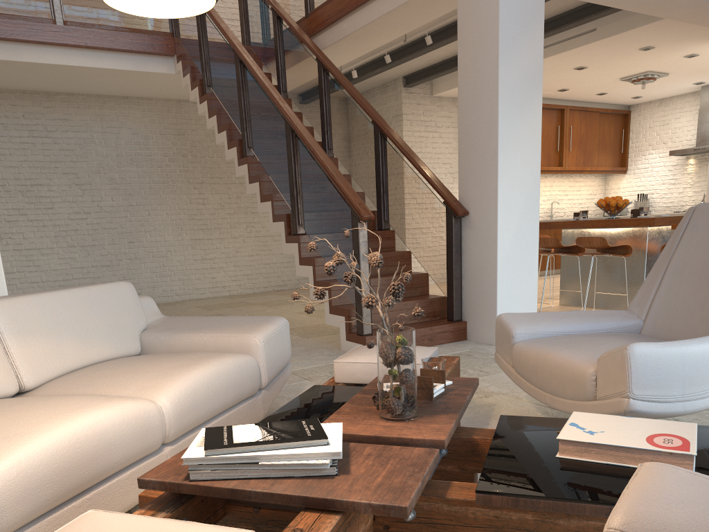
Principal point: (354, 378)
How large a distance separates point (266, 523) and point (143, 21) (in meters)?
7.32

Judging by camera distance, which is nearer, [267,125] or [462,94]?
[462,94]

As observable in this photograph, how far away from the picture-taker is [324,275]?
5.10m

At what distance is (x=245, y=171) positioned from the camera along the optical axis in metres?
5.96

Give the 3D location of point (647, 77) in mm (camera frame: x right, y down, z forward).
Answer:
(4027, -4137, 8290)

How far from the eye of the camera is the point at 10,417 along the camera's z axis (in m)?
1.91

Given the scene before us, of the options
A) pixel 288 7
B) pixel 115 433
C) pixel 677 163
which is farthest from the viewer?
pixel 677 163

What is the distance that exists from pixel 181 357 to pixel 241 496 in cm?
143

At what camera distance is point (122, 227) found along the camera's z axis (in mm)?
8616

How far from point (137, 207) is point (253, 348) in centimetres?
670

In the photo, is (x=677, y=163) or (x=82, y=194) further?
(x=677, y=163)

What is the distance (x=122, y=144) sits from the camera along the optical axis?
841cm

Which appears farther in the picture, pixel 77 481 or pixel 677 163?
pixel 677 163

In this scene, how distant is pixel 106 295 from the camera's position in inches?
118

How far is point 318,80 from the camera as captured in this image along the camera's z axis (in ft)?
20.4

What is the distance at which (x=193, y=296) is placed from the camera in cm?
932

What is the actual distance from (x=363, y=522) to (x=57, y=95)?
336 inches

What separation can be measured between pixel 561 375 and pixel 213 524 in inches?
58.6

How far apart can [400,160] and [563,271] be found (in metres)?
2.43

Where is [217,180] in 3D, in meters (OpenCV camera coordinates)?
(-2.09, -3.01, 9.18)

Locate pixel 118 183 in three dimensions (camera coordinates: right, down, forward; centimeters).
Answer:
(-331, -273, 848)

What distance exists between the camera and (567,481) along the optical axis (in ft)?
4.81

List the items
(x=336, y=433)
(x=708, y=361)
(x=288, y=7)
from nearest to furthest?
(x=336, y=433), (x=708, y=361), (x=288, y=7)
